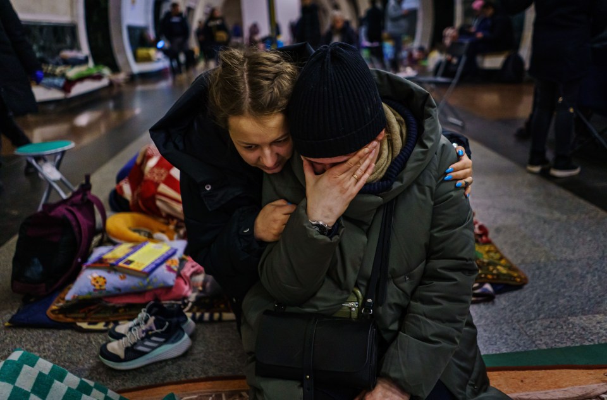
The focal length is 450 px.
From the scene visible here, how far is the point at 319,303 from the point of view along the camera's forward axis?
1305 mm

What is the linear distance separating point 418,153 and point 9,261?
281cm

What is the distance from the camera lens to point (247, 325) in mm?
1452

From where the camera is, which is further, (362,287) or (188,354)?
(188,354)

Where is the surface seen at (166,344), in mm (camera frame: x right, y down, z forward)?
(-599, 632, 1985)

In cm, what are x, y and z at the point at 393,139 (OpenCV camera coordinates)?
(25, -17, 127)

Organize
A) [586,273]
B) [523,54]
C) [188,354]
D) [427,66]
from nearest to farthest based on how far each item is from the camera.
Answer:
[188,354] → [586,273] → [523,54] → [427,66]

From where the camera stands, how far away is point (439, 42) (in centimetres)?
1656

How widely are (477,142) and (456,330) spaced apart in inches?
170

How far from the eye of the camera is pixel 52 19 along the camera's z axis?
32.7 feet

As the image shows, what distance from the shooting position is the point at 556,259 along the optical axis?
2.59m

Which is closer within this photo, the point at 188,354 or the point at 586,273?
the point at 188,354

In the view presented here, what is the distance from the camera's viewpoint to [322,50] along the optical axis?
1.10m

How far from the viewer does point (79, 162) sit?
502 cm

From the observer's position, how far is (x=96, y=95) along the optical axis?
10617 millimetres

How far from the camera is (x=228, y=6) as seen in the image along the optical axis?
31.5 meters

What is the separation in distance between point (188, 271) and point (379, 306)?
149cm

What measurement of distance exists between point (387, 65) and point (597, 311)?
1022 cm

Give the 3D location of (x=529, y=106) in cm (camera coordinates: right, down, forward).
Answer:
(350, -146, 704)

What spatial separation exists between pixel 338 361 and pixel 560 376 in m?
1.06

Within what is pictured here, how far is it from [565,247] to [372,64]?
8861 millimetres

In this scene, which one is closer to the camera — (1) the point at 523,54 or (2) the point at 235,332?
(2) the point at 235,332

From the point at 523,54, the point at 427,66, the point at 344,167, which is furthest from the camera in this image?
the point at 427,66
